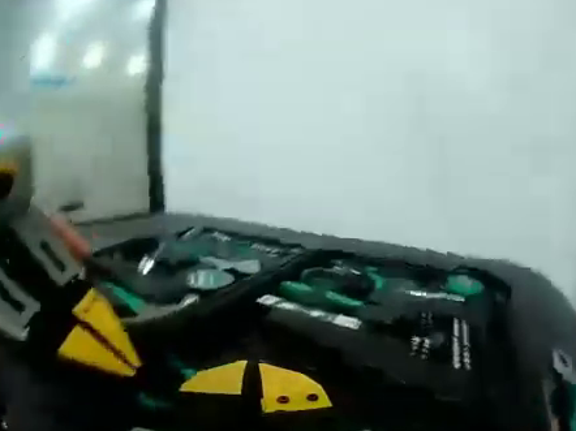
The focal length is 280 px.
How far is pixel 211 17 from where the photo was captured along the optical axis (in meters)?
0.768

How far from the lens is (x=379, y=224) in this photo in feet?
2.060

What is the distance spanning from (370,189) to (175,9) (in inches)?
41.81

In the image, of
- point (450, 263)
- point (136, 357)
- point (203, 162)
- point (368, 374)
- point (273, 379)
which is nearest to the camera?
point (273, 379)

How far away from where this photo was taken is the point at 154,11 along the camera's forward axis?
85.0 centimetres

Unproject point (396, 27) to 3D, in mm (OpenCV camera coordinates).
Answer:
(274, -454, 514)

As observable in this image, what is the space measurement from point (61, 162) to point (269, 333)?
0.912 meters

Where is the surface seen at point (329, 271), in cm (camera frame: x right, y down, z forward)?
(5.4, 7.2, 35.2)

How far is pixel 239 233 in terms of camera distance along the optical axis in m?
0.521

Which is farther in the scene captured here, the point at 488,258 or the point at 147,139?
the point at 147,139

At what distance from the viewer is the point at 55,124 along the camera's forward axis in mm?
630

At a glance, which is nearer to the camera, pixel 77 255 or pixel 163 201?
pixel 77 255

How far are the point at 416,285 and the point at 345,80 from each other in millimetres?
516

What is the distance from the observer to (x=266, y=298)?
0.882 ft

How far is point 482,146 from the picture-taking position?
476 millimetres

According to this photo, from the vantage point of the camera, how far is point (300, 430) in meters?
0.056

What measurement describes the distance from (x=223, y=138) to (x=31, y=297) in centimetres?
78.4

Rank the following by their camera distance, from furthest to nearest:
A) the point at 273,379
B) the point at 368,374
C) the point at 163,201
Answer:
the point at 163,201 > the point at 368,374 > the point at 273,379

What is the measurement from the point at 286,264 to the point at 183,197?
731 millimetres

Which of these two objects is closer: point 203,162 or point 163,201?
point 203,162

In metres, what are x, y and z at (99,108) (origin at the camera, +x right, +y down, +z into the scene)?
(-0.657, -0.404, 0.766)

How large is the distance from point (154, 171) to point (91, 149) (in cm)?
28.0

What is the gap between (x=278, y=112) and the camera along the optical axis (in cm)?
71.6
